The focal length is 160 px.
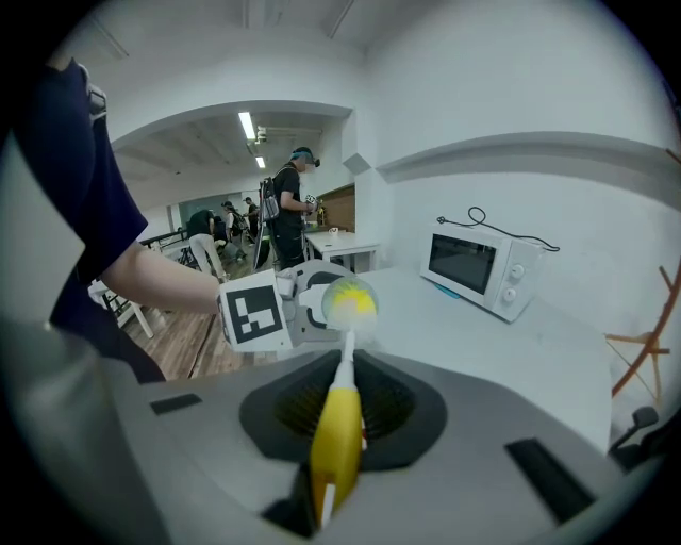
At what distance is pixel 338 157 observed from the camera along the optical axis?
2233mm

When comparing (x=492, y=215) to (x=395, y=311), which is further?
(x=492, y=215)

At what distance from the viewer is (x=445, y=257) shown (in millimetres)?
565

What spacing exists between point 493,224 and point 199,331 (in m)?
2.63

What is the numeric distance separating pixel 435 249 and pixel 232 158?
5765mm

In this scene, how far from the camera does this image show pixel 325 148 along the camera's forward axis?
271.9 centimetres

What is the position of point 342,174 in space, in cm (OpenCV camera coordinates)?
(-5.2, -145.8, 222.0)

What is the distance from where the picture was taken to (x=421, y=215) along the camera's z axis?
116.1 centimetres

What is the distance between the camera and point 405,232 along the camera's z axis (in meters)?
1.36

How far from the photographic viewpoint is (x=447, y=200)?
928 millimetres

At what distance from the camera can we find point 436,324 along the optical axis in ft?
1.36

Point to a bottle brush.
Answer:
[338, 427]

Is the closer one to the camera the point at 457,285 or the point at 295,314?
the point at 295,314

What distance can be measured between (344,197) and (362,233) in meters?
1.08

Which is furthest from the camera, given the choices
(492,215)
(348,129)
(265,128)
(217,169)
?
(217,169)

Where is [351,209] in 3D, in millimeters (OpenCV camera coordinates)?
(92, -922, 2328)

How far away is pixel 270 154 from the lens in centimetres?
397.6

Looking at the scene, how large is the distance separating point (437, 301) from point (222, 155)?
5.58 metres

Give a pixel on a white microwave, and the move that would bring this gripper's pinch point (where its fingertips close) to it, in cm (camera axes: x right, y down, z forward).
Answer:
[488,269], offset (45.3, -5.5, 29.8)
